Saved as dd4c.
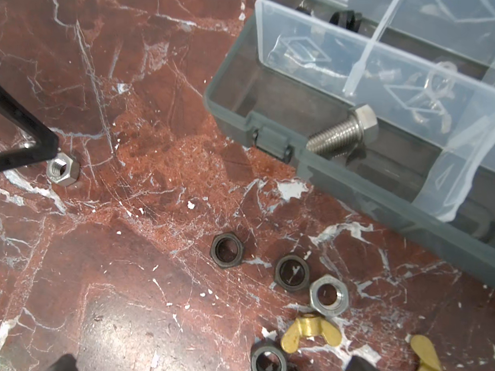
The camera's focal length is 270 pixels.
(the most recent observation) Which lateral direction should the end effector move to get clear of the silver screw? Left
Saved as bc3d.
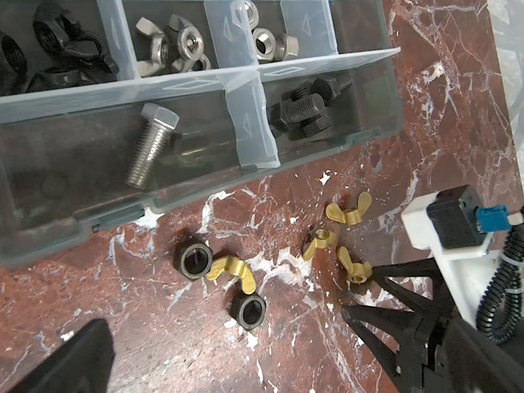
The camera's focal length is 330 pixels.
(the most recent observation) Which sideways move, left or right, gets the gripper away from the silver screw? Right
